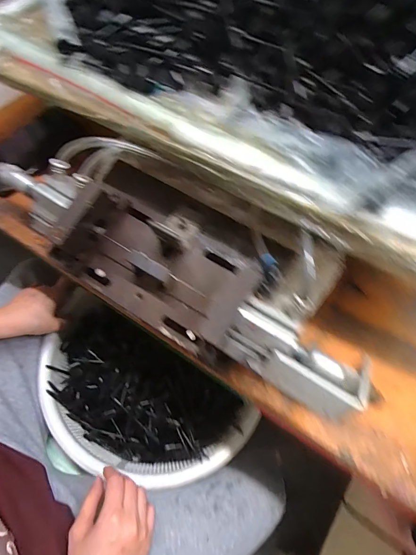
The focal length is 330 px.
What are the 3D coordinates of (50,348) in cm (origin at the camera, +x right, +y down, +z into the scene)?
(-25.5, 11.3, 53.3)

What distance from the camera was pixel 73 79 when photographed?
0.334 metres

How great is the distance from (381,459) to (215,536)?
0.793 feet

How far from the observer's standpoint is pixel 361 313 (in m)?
0.402

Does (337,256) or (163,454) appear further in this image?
(163,454)

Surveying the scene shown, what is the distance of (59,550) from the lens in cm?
33.2

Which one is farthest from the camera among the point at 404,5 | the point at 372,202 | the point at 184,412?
the point at 184,412

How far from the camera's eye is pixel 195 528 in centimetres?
42.6

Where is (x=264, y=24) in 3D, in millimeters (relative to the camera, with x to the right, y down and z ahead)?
(62, -276, 356)

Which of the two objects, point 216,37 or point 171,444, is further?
point 171,444

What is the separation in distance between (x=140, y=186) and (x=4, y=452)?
349 mm

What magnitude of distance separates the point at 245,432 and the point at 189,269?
27.5cm

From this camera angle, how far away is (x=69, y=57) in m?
0.339

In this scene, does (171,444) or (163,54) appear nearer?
(163,54)

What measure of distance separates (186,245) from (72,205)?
0.122m

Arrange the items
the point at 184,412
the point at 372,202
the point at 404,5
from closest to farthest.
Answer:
the point at 372,202 < the point at 404,5 < the point at 184,412

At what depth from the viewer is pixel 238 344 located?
0.301 meters

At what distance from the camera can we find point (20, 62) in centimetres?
35.6

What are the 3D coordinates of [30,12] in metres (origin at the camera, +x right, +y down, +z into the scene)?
(-0.222, -0.332, 0.396)

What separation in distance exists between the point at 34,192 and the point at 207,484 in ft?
1.447

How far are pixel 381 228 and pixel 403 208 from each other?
2.1cm

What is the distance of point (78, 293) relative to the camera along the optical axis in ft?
1.887

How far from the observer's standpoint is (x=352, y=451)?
0.331m
